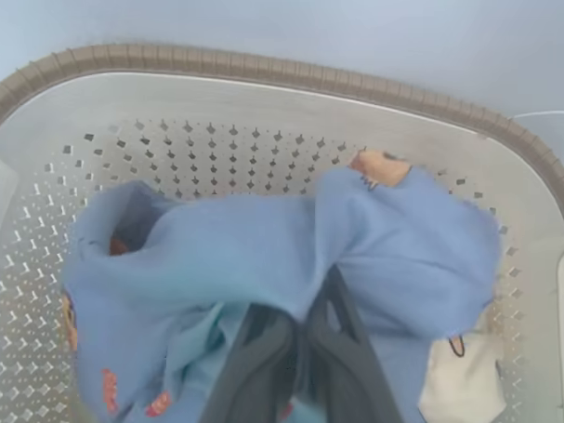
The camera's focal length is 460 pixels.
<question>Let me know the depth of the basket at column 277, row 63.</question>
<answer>20.3cm.</answer>
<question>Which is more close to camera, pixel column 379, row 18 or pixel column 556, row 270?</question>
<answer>Pixel column 379, row 18.</answer>
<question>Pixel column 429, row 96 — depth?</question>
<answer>21.4cm.</answer>
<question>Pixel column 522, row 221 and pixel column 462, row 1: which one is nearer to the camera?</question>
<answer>Pixel column 462, row 1.</answer>
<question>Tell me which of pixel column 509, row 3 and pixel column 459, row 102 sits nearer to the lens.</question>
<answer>Pixel column 509, row 3.</answer>
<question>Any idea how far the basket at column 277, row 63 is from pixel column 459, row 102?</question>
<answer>9.1cm.</answer>
